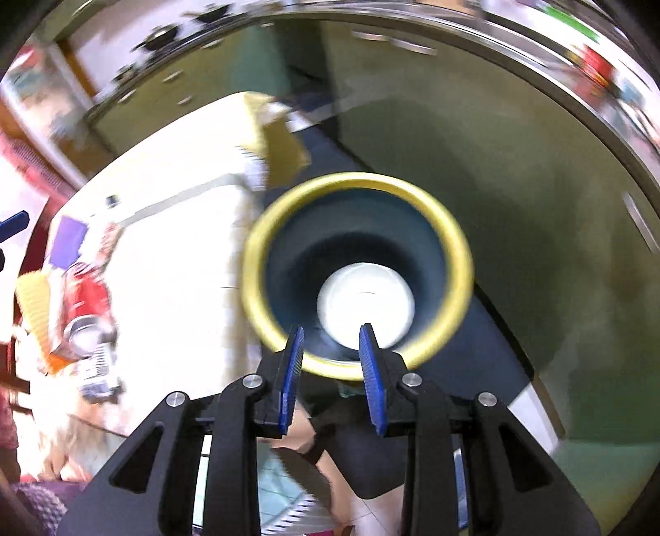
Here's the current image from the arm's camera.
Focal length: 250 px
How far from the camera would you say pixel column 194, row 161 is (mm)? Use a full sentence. Seen from the camera, pixel column 194, row 161 lies at a depth of 316 mm.
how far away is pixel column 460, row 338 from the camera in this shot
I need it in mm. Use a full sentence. Pixel column 460, row 338 has a depth from the camera of 805 mm.
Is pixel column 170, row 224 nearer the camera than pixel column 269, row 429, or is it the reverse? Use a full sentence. Between pixel column 269, row 429 and pixel column 170, row 224, the nearer to the camera turns out to be pixel column 269, row 429.
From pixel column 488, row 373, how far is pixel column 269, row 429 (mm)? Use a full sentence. Going straight from pixel column 488, row 373 to pixel column 269, row 429 covers 943 mm.
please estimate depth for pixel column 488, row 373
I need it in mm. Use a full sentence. Looking through the camera, pixel column 488, row 373 is about 732 mm away.
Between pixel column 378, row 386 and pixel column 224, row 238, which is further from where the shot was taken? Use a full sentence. Depth comparison of pixel column 224, row 238 and pixel column 378, row 386: the farther is pixel column 224, row 238.
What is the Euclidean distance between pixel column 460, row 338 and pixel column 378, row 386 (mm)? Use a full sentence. As the crow flies, pixel column 460, row 338 to pixel column 378, row 386 is 887 mm.
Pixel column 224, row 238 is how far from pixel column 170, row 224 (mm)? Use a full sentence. A string stretched from pixel column 170, row 224 to pixel column 224, row 238 would measure 97 mm.
